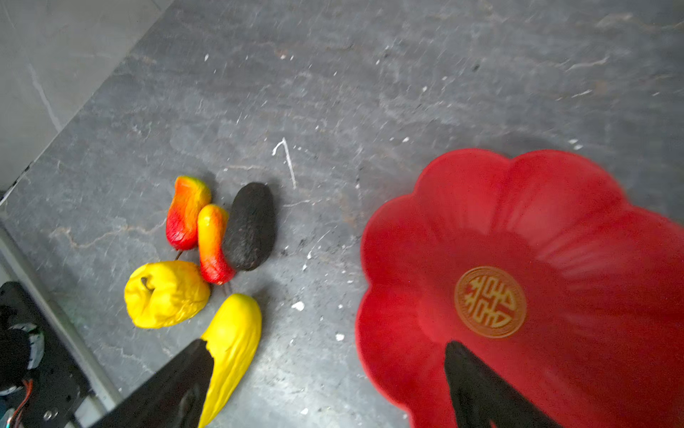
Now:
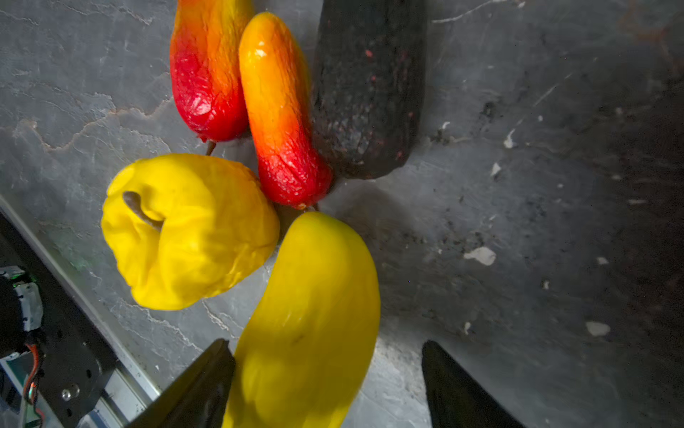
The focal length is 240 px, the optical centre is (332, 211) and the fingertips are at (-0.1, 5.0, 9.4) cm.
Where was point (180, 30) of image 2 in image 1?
[174, 205]
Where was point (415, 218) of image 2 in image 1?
[272, 288]
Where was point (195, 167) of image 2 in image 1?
[171, 267]
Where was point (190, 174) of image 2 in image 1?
[169, 270]
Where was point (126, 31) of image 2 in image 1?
[143, 187]
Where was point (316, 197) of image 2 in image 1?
[227, 278]
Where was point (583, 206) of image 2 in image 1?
[333, 283]
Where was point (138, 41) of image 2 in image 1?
[148, 193]
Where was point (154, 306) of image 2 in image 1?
[144, 326]
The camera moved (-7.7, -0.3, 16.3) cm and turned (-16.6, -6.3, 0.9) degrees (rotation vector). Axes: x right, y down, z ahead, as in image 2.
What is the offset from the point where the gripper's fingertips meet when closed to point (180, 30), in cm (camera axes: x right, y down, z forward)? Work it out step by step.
In image 1: (174, 205)
Lens distortion: small, but non-square pixels can throw off triangulation
Depth by eye ≈ 11.7 cm
Right of the camera ≈ -7.4 cm
Down from the camera ≈ -8.3 cm
From the fingertips = (right, down, depth) - fingertips = (-7.4, -8.3, 11.7) - (-0.1, 5.0, 9.4) = (-7.3, -13.3, 2.3) cm
Between the fingers? no
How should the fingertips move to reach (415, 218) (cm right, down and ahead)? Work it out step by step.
In image 1: (272, 288)
Lens distortion: small
Corrected for the turn = (272, 288) rotated by (16.6, 6.3, -0.9) degrees = (302, 216)
Parallax in x = 302 - 415 = -113 px
Pixels from centre = 302 - 332 = -30 px
Depth = (focal length · move right - pixels from centre · move ahead) / parallax = (240 · (-7.7) - (-30) · 16.3) / (-113) = (-1848 - (-489)) / (-113) = -1359 / (-113) = 12.0 cm
Right of the camera = (x - centre x) · depth / focal length = (415 - 332) · 12.0 / 240 = 4.2 cm
Down from the camera = (y - centre y) · depth / focal length = (218 - 211) · 12.0 / 240 = 0.3 cm
From the fingertips = (right, down, depth) - fingertips = (4.2, 0.3, 12.0) - (-0.1, 5.0, 9.4) = (4.3, -4.7, 2.6) cm
Between the fingers? no
